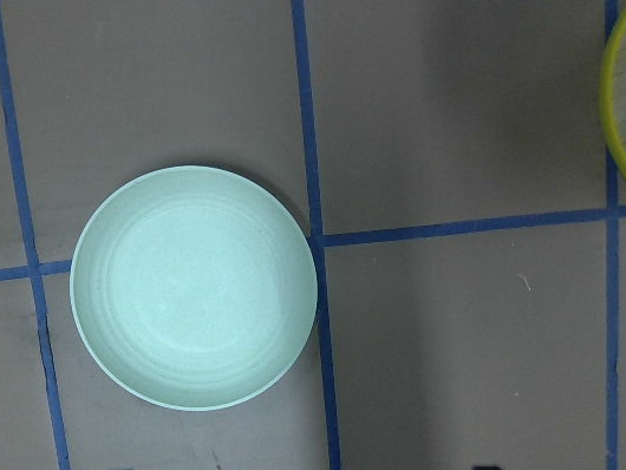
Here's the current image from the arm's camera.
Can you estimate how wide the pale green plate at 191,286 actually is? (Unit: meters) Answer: 0.202 m
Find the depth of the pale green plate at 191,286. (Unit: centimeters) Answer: 46.7 cm
